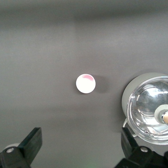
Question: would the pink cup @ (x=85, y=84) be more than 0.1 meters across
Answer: no

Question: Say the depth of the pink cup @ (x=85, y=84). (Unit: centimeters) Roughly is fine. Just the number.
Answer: 60

